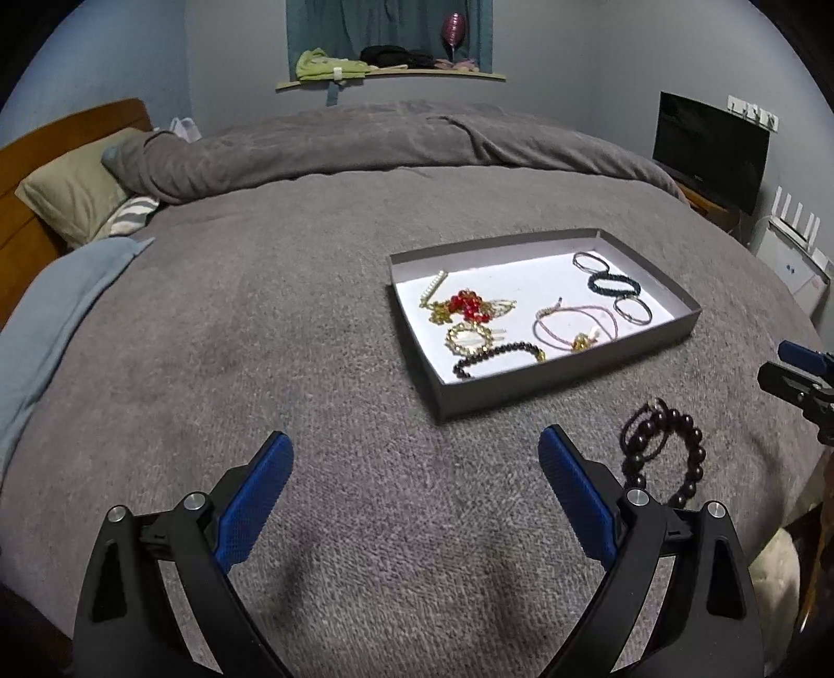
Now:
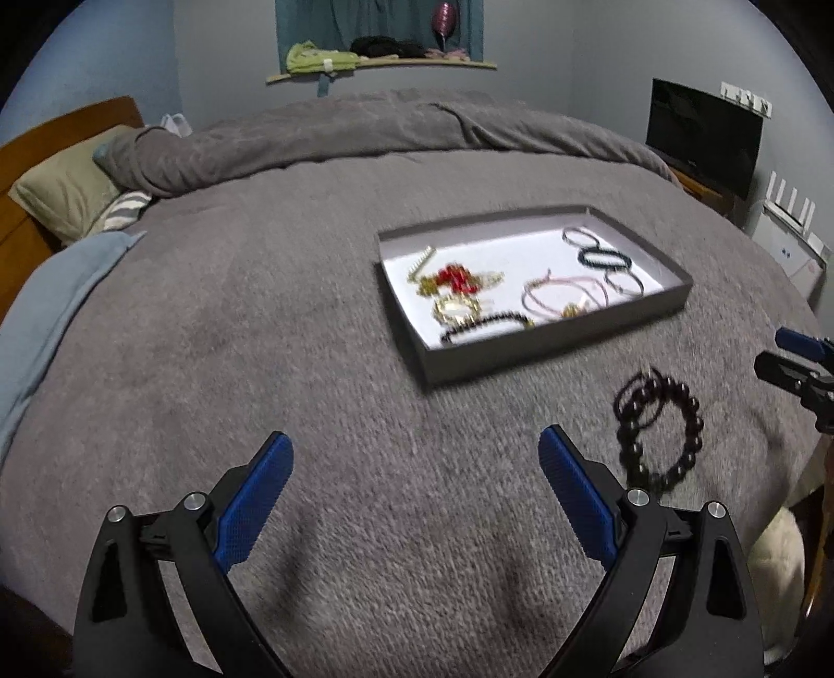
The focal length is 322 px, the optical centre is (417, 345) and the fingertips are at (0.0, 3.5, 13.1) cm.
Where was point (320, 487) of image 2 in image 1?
[337, 517]
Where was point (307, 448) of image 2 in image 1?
[323, 478]
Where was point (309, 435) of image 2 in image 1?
[324, 465]
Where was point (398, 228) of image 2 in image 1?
[411, 250]
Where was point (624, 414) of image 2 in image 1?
[630, 446]
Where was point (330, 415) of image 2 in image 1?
[345, 446]
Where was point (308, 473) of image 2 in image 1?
[325, 504]
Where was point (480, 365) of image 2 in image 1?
[493, 397]
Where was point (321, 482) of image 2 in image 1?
[338, 512]
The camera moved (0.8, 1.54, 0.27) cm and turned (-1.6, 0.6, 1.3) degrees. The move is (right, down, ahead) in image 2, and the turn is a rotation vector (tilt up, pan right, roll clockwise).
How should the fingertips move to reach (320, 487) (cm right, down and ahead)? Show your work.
Match in image 1: (337, 517)
Lens distortion: too large to triangulate
Depth ≈ 15.6 cm
Right of the camera ≈ -5.2 cm
Down from the camera ≈ 7.7 cm
Offset = (right, down, depth) - fingertips = (-5.2, 7.7, 15.6) - (0.0, 3.5, 13.1) = (-5.2, 4.2, 2.5) cm
Would closing now pinch that exact spot? no
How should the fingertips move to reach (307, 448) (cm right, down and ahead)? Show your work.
Match in image 1: (323, 478)
Lens distortion: too large to triangulate
Depth ≈ 17.5 cm
Right of the camera ≈ -6.5 cm
Down from the camera ≈ 6.1 cm
Offset = (right, down, depth) - fingertips = (-6.5, 6.1, 17.5) - (0.0, 3.5, 13.1) = (-6.5, 2.6, 4.4) cm
Would closing now pinch that exact spot? no
